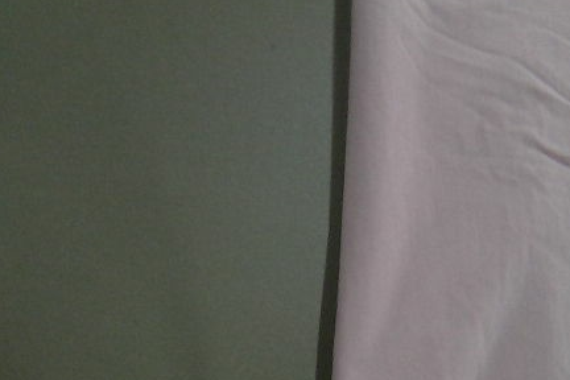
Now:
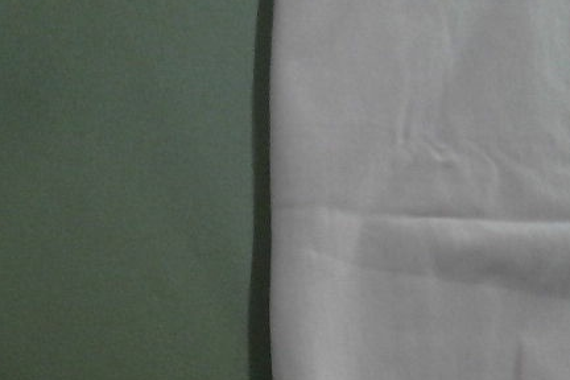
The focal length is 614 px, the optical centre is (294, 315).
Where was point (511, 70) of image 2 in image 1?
[534, 360]
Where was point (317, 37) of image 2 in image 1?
[372, 342]
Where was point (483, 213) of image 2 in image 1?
out of view
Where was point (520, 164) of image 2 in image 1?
out of view
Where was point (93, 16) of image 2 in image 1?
[186, 334]
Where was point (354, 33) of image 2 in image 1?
[403, 337]
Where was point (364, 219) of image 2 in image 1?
out of view
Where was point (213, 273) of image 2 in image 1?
out of view
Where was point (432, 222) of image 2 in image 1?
out of view
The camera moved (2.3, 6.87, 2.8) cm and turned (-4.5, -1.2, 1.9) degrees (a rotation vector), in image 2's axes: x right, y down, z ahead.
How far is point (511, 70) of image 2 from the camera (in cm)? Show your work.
In image 1: (534, 360)
Lens distortion: small
Without the rotation = (534, 360) rotated by (4.5, 1.2, -1.9) degrees = (549, 304)
Parallax in y = 304 − 70 = 234 px
Pixels from centre = 304 − 315 = -11 px
Depth = (focal length × move down − pixels from centre × move ahead) ÷ parallax = (614 × 6.87 − (-11) × 2.8) ÷ 234 = (4218.18 − (-30.8)) ÷ 234 = 4248.98 ÷ 234 = 18.2 cm
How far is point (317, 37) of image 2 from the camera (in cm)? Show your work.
In image 1: (372, 342)
Lens distortion: small
Without the rotation = (372, 342) rotated by (4.5, 1.2, -1.9) degrees = (385, 291)
Parallax in y = 291 − 37 = 254 px
Pixels from centre = 291 − 315 = -24 px
Depth = (focal length × move down − pixels from centre × move ahead) ÷ parallax = (614 × 6.87 − (-24) × 2.8) ÷ 254 = (4218.18 − (-67.2)) ÷ 254 = 4285.38 ÷ 254 = 16.9 cm
